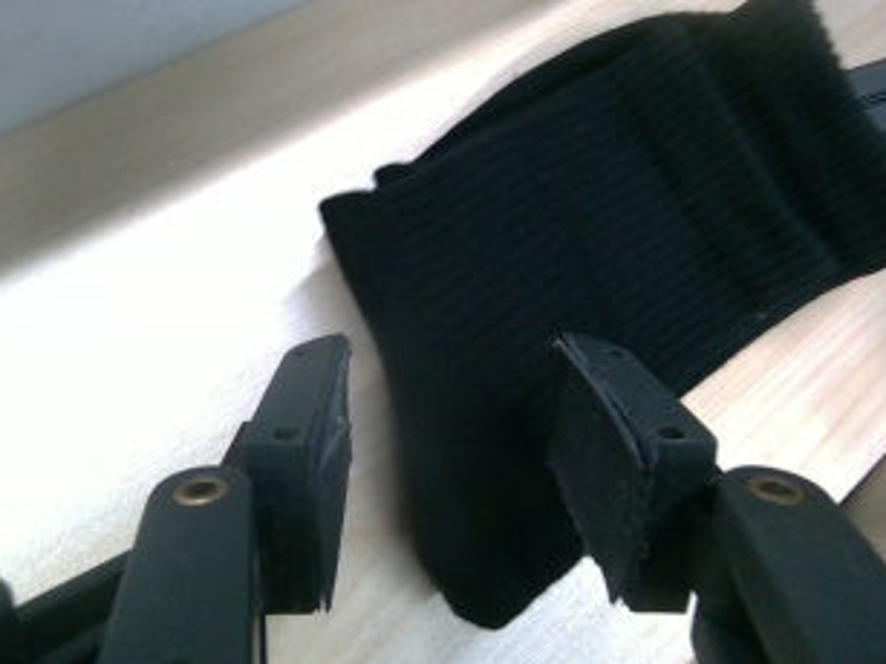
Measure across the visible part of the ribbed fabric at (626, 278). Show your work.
True span ≈ 13.2 cm
Endpoints: (399, 422), (870, 124)
Span in pixels = √((870 - 399)² + (422 - 124)²) = 557 px
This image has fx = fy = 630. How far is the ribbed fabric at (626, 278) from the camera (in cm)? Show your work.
Distance = focal length × true span / span in pixels = 630 × 13.2 / 557 = 14.9 cm
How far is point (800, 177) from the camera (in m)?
0.151
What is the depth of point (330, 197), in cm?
14.9
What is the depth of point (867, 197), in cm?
14.8
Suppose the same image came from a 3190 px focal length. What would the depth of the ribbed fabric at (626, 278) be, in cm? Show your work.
Distance = focal length × true span / span in pixels = 3190 × 13.2 / 557 = 75.6 cm
